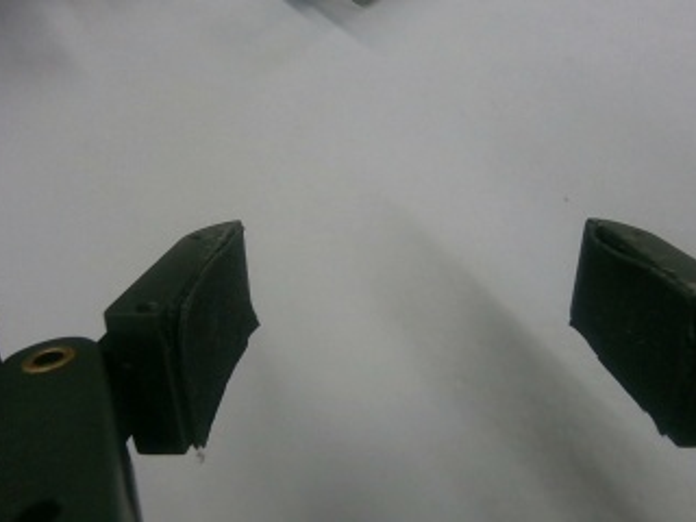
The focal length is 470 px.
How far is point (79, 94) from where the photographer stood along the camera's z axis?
24.5 centimetres

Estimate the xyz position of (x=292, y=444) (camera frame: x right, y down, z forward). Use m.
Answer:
(-0.016, 0.054, 0.139)

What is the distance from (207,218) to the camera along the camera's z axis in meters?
0.186

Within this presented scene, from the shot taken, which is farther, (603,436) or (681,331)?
(603,436)

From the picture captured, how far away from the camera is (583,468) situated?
115mm

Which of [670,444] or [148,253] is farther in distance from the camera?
[148,253]

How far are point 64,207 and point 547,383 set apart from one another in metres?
0.205

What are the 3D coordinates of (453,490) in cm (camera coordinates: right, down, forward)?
(2.8, 6.0, 12.2)

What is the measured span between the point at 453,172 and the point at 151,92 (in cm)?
15.3

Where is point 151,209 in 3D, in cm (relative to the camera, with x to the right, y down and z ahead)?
(-7.9, -2.1, 19.7)

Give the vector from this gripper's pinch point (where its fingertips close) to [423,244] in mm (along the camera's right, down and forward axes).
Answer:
(9, -12, 44)

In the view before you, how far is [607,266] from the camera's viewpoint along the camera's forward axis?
0.084 metres

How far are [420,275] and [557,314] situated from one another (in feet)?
0.140

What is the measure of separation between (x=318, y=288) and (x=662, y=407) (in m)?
0.107

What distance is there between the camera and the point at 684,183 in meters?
0.139

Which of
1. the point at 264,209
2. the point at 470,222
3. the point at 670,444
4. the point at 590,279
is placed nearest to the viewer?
the point at 590,279

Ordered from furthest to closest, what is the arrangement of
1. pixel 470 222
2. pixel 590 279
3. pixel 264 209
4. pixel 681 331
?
pixel 264 209 → pixel 470 222 → pixel 590 279 → pixel 681 331

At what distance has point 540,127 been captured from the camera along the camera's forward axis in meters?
0.161

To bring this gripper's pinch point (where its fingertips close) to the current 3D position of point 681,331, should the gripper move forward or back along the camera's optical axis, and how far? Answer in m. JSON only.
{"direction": "back", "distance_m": 0.044}

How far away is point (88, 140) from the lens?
0.747 feet

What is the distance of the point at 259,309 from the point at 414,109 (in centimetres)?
9.5

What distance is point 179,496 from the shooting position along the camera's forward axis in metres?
0.142

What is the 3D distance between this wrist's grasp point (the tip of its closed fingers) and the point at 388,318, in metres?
0.038

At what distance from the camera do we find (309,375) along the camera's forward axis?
147 mm

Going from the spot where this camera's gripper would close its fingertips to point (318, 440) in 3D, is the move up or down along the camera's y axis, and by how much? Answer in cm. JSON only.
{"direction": "down", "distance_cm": 4.6}

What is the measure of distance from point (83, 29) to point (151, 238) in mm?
158
